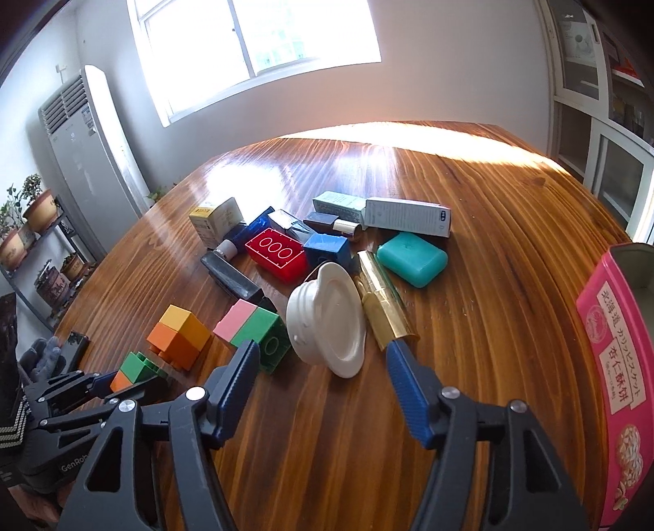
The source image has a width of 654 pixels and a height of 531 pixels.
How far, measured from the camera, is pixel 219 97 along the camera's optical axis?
1.069 m

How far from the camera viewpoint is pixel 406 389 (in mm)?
85

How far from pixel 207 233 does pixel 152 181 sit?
1792mm

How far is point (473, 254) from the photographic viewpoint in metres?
0.193

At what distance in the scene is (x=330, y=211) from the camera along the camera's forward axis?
0.260 metres

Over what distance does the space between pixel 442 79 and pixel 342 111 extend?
534 mm

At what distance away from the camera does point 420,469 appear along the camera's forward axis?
3.78 inches

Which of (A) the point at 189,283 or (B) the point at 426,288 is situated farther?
(A) the point at 189,283

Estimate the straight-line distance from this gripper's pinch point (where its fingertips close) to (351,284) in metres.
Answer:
0.047

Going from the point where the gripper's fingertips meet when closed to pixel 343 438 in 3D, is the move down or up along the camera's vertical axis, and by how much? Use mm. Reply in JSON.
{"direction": "down", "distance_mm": 51}

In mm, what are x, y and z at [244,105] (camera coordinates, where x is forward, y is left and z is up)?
(1064, 420, 934)

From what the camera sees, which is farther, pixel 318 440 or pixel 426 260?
pixel 426 260

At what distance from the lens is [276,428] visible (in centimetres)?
13.0

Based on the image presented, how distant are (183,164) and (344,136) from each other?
132.4cm

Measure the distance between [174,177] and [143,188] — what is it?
0.249 metres

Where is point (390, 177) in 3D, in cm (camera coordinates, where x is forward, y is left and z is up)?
(32.6, -9.5, 14.5)

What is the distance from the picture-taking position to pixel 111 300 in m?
0.272

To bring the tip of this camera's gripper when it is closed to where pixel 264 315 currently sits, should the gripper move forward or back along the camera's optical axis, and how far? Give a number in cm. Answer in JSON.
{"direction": "forward", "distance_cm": 2.4}

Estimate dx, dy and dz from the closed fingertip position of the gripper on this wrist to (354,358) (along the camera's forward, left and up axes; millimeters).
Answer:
(13, -18, -10)

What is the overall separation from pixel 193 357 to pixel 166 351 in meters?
0.027

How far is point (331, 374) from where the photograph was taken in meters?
0.150

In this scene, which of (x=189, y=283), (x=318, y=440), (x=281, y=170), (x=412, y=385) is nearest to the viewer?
(x=412, y=385)

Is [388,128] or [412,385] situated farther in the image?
[388,128]

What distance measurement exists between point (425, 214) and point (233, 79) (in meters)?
1.512

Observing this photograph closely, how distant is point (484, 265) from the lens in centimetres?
18.1

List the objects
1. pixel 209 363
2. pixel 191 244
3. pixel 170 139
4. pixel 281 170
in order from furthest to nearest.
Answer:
1. pixel 170 139
2. pixel 281 170
3. pixel 191 244
4. pixel 209 363

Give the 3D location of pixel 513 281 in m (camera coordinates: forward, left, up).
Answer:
(0.162, -0.155, -0.001)
